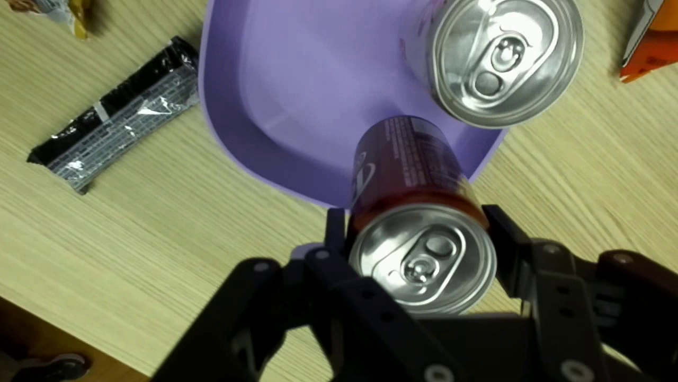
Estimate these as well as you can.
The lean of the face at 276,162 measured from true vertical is 23°.
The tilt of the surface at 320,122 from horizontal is 0°.
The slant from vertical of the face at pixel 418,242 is 85°.
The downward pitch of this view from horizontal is 63°.
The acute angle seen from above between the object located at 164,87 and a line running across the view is 33°.
